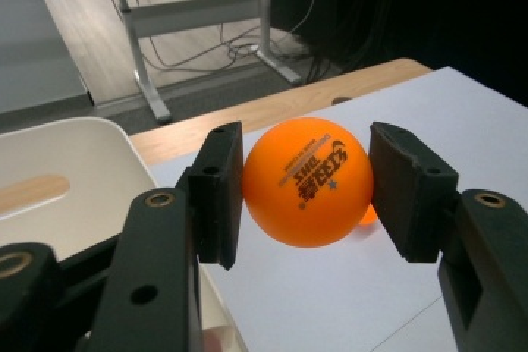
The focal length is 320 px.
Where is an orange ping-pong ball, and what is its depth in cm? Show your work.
Pixel: (305, 170)
Edges: (307, 118), (307, 247)
Apparent size = 247 − 118 = 129 px
Real size ≈ 4.4 cm
Distance = focal length × real size / apparent size = 320 × 4.4 / 129 = 10.9 cm
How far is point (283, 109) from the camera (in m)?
0.538
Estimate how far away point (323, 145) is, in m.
0.103
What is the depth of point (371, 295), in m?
0.289
